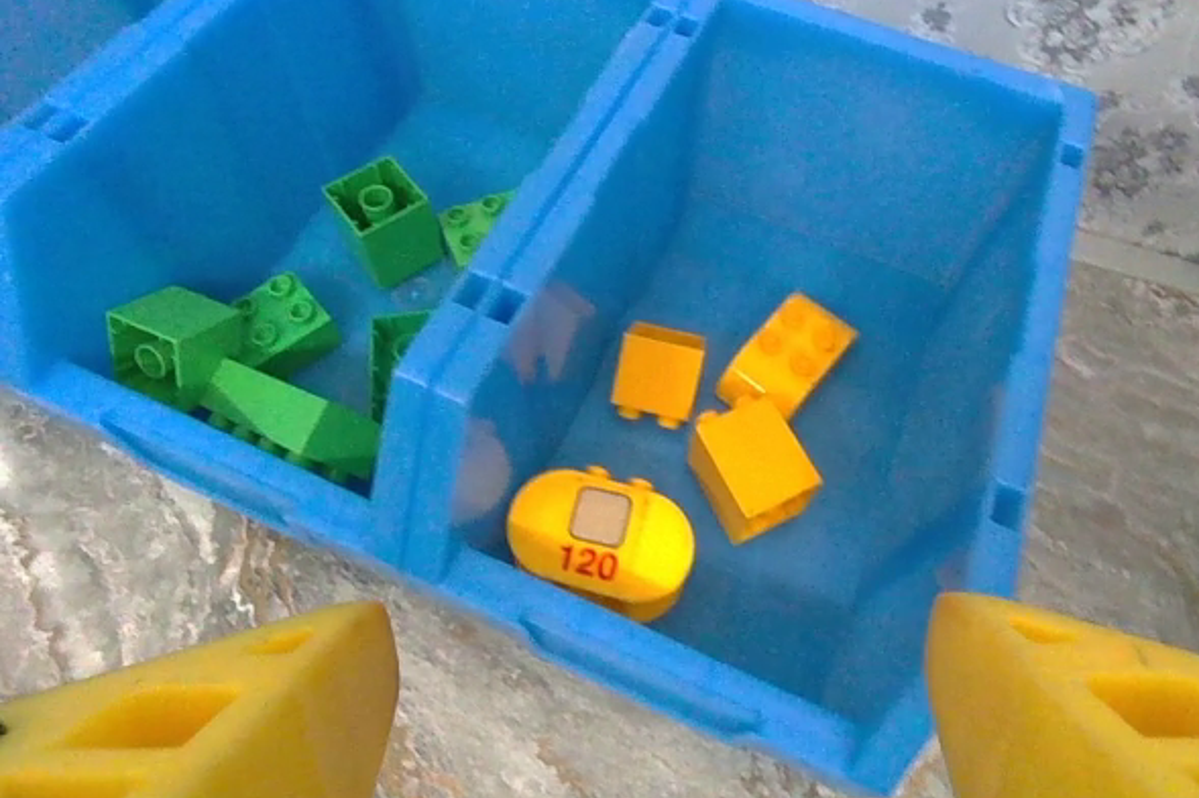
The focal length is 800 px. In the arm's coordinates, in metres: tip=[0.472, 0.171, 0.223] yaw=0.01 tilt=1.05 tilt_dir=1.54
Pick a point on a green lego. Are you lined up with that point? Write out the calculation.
Green lego: at (387, 214)
Where the gripper would land if it went straight down: (623, 795)
Offset right in the image ~ -0.098 m
Offset up in the image ~ 0.204 m
Image right, in the arm's axes = (cos(yaw), sin(yaw)) = (cos(0.01), sin(0.01)) = (1.000, 0.010)
Image up, in the arm's axes = (-sin(yaw), cos(yaw)) = (-0.010, 1.000)
Move = offset right * image right + offset up * image up = -0.098 * (1.000, 0.010) + 0.204 * (-0.010, 1.000) = (-0.100, 0.203) m
Goal = tip + move = (0.472, 0.171) + (-0.100, 0.203) = (0.372, 0.374) m
Distance to move = sqrt((-0.100)**2 + 0.203**2) = 0.226 m
Lined up (within 0.02 m)? 0.226 >= 0.02, so no
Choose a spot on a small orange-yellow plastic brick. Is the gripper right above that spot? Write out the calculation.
Small orange-yellow plastic brick: at (794, 351)
Where the gripper would land if it went straight down: (623, 795)
Offset right in the image ~ 0.069 m
Offset up in the image ~ 0.154 m
Image right, in the arm's axes = (cos(yaw), sin(yaw)) = (cos(0.01), sin(0.01)) = (1.000, 0.010)
Image up, in the arm's axes = (-sin(yaw), cos(yaw)) = (-0.010, 1.000)
Move = offset right * image right + offset up * image up = 0.069 * (1.000, 0.010) + 0.154 * (-0.010, 1.000) = (0.067, 0.155) m
Goal = tip + move = (0.472, 0.171) + (0.067, 0.155) = (0.539, 0.326) m
Distance to move = sqrt(0.067**2 + 0.155**2) = 0.169 m
Lined up (within 0.02 m)? 0.169 >= 0.02, so no
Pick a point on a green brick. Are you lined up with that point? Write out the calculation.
Green brick: at (292, 330)
Where the gripper would land if it went straight down: (623, 795)
Offset right in the image ~ -0.131 m
Offset up in the image ~ 0.158 m
Image right, in the arm's axes = (cos(yaw), sin(yaw)) = (cos(0.01), sin(0.01)) = (1.000, 0.010)
Image up, in the arm's axes = (-sin(yaw), cos(yaw)) = (-0.010, 1.000)
Move = offset right * image right + offset up * image up = -0.131 * (1.000, 0.010) + 0.158 * (-0.010, 1.000) = (-0.133, 0.157) m
Goal = tip + move = (0.472, 0.171) + (-0.133, 0.157) = (0.339, 0.328) m
Distance to move = sqrt((-0.133)**2 + 0.157**2) = 0.206 m
Lined up (within 0.02 m)? 0.206 >= 0.02, so no
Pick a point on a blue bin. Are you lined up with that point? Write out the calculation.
Blue bin: at (717, 143)
Where the gripper would land if it went straight down: (623, 795)
Offset right in the image ~ 0.039 m
Offset up in the image ~ 0.244 m
Image right, in the arm's axes = (cos(yaw), sin(yaw)) = (cos(0.01), sin(0.01)) = (1.000, 0.010)
Image up, in the arm's axes = (-sin(yaw), cos(yaw)) = (-0.010, 1.000)
Move = offset right * image right + offset up * image up = 0.039 * (1.000, 0.010) + 0.244 * (-0.010, 1.000) = (0.037, 0.244) m
Goal = tip + move = (0.472, 0.171) + (0.037, 0.244) = (0.509, 0.415) m
Distance to move = sqrt(0.037**2 + 0.244**2) = 0.247 m
Lined up (within 0.02 m)? 0.247 >= 0.02, so no
